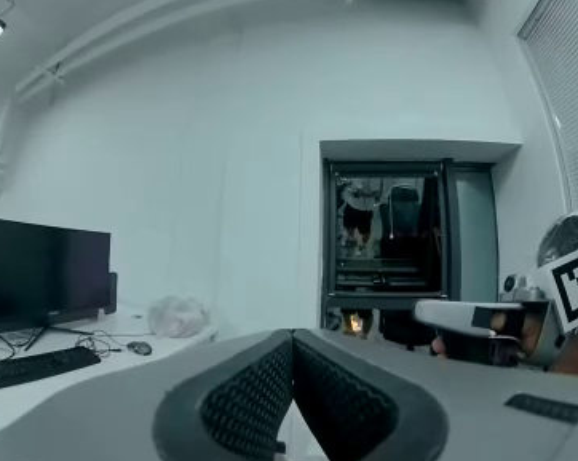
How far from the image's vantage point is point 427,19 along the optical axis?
3.945 feet

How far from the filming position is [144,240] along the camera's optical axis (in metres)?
1.469

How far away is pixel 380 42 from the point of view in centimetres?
125.6

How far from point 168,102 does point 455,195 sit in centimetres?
207.1

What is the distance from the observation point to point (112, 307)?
1.163 meters

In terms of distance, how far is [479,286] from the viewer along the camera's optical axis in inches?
51.43

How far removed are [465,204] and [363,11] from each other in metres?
1.554

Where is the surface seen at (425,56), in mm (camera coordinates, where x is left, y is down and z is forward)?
(-873, -1100, 1186)

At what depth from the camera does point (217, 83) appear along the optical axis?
1.470m

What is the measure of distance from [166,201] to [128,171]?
1.606ft

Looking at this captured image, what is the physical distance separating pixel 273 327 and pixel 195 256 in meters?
0.605

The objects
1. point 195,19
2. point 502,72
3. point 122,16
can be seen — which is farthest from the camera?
point 195,19

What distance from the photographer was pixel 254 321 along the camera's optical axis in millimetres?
1253

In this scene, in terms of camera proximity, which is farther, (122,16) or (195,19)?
(195,19)

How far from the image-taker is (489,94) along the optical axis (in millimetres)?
1083

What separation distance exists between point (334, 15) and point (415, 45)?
2.080ft

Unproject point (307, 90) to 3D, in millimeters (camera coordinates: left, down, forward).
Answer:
(-110, -853, 1320)

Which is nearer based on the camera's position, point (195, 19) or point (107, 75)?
point (195, 19)

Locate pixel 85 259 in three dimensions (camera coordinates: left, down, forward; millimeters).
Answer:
(926, 145, 916)

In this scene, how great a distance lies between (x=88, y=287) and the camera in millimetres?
923

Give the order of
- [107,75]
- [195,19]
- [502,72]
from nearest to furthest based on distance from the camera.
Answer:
[502,72], [195,19], [107,75]

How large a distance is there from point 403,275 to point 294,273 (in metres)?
0.711
